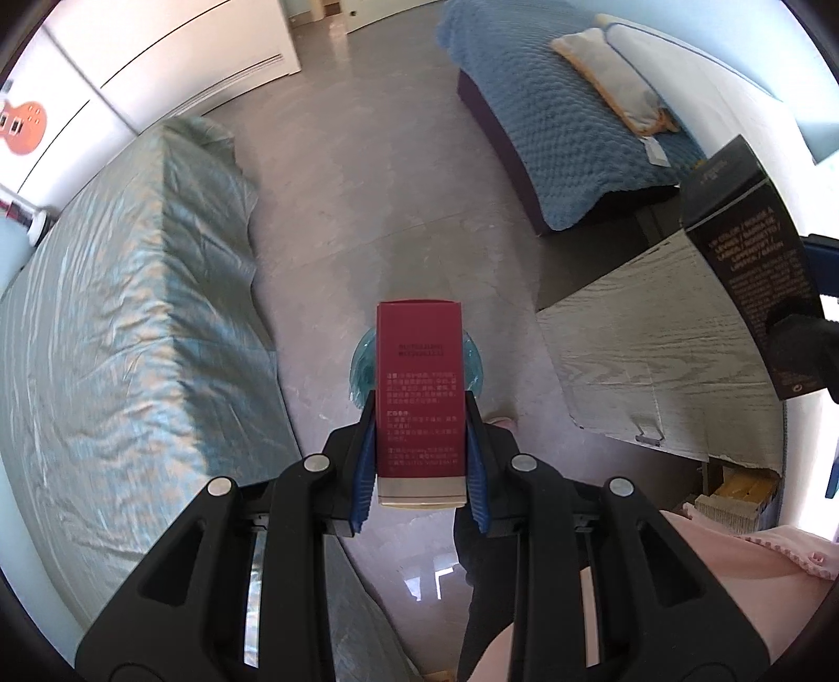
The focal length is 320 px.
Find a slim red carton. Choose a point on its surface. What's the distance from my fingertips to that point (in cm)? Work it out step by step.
Where the fingertips would meet: pixel (420, 412), depth ≈ 13.1 cm
Slim red carton: pixel (420, 401), depth ≈ 9.6 cm
Ahead = object depth − fingertip depth = 9.6 − 13.1 = -3.5 cm
Right of the fingertips ≈ 0.0 cm
Down from the fingertips ≈ -1.2 cm
Distance = √(ahead² + right² + down²) = √((-3.5)² + 0.0² + (-1.2)²) = 3.7 cm
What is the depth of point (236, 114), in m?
0.953
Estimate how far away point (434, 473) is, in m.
0.091
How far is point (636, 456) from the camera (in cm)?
79.5
